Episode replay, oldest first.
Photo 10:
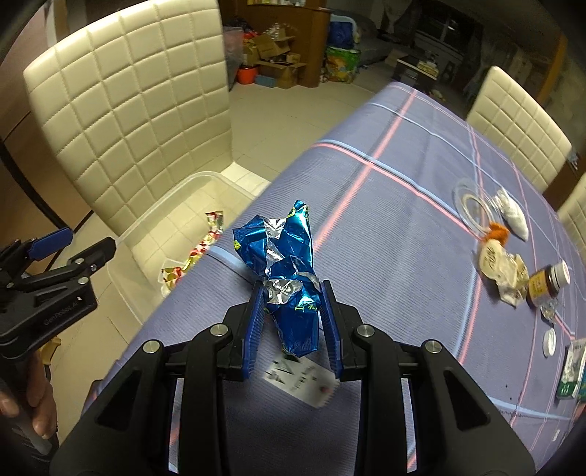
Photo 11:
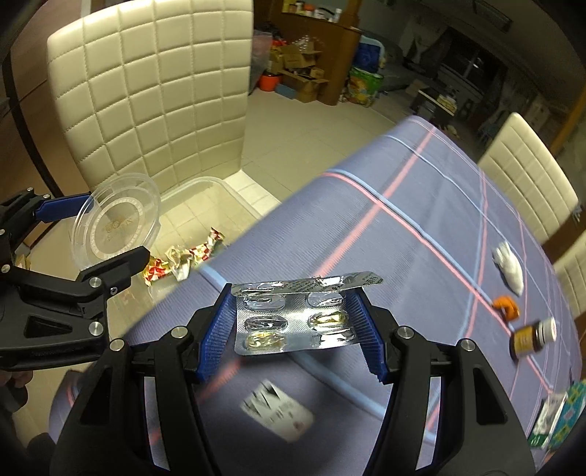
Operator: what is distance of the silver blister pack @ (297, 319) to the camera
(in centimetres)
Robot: 11.0 cm
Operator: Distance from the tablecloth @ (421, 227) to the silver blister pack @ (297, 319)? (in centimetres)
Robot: 18.3 cm
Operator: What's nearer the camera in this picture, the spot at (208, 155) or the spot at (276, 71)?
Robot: the spot at (208, 155)
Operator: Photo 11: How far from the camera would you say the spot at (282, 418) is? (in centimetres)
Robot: 10.7 cm
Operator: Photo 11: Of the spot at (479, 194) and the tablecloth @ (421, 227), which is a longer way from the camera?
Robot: the spot at (479, 194)
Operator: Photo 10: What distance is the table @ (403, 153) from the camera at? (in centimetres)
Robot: 24.3 cm
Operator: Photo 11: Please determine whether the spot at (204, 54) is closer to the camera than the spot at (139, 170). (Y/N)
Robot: Y
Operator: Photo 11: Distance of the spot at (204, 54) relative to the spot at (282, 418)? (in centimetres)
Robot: 50.7 cm
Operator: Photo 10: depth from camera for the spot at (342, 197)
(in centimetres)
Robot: 19.5 cm
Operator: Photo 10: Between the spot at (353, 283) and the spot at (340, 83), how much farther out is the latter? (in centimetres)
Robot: 192.6 cm
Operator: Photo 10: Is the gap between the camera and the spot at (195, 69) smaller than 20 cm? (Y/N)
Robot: N
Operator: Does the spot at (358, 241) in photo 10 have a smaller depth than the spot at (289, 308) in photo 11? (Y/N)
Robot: N
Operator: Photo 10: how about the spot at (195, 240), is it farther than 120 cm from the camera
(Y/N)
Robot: N
